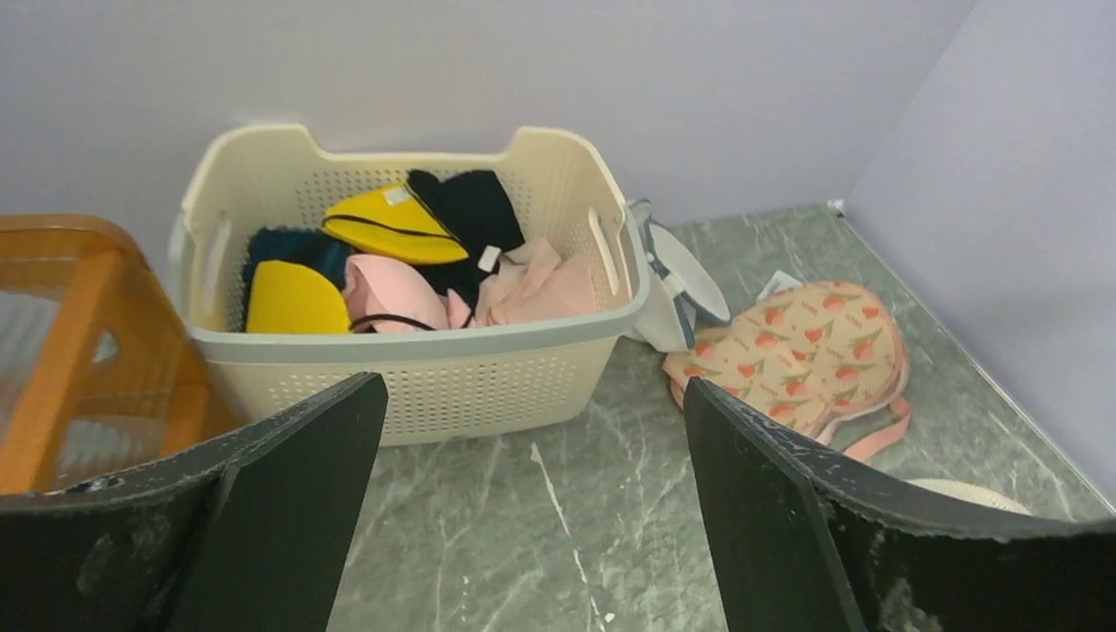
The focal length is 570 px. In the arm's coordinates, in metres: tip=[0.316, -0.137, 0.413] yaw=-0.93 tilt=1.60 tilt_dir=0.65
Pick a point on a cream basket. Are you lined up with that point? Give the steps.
Cream basket: at (434, 381)
Going straight down, the gripper lands: below the picture
Gap right in the picture ≈ -0.058 m
Gap up in the picture ≈ 0.182 m
Picture right, in the arm's axes = (cos(yaw), sin(yaw)) = (cos(-0.93), sin(-0.93)) = (0.598, -0.802)
Picture up, in the arm's axes = (-sin(yaw), cos(yaw)) = (0.802, 0.598)
Move = gap right × picture right + gap up × picture up = -0.058 × (0.598, -0.802) + 0.182 × (0.802, 0.598) = (0.111, 0.155) m
Goal = tip + move = (0.316, -0.137) + (0.111, 0.155) = (0.427, 0.018) m
Distance to move = √(0.111² + 0.155²) = 0.191 m
Lined up (within 0.02 m)? 0.191 ≥ 0.02, so no
